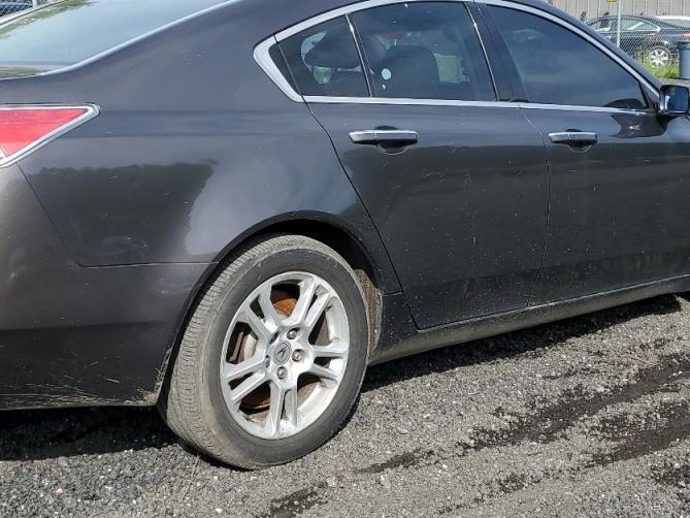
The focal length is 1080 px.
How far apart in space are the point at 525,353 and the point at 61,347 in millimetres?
2403

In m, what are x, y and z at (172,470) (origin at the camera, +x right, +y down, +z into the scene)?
(-0.55, 0.68, 3.49)

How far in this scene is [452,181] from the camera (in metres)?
3.86

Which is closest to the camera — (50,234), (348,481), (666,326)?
(50,234)

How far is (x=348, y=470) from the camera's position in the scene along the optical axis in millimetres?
3544

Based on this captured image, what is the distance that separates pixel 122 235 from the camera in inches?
118

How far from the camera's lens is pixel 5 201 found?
2.83 metres

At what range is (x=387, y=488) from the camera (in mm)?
3422

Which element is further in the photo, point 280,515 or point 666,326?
point 666,326

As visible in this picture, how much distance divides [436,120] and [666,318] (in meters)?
2.12

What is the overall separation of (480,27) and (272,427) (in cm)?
181

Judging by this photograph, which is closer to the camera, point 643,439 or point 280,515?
point 280,515

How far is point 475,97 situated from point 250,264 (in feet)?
4.30

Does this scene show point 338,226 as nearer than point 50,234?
No

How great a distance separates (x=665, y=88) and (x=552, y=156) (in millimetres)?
1010

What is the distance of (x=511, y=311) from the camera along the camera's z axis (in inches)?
167

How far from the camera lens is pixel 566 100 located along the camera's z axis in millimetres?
4464

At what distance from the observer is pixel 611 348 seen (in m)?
4.91

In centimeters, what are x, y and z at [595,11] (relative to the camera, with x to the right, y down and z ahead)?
(796, -787, 3452)

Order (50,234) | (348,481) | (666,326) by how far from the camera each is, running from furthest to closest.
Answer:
1. (666,326)
2. (348,481)
3. (50,234)

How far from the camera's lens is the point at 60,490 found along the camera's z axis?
332 cm

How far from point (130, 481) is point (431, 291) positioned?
1.24 m

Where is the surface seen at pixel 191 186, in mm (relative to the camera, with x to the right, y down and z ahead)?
(-447, -212, 3127)
